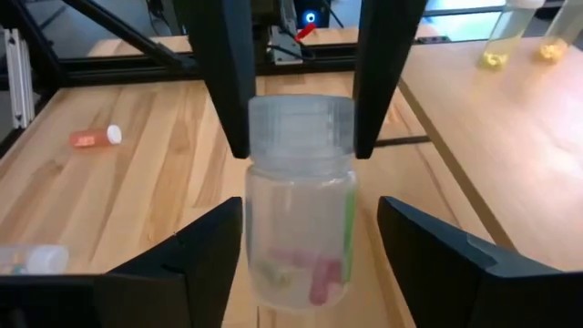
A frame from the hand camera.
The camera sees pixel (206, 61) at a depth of 7.5cm.
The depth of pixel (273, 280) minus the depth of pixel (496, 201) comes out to -9.1cm.
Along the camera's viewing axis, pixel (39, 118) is 47.0cm out.
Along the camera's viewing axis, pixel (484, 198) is 17.8cm out.
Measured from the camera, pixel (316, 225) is 8.0cm away.
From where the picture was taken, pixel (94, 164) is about 39.9cm away.
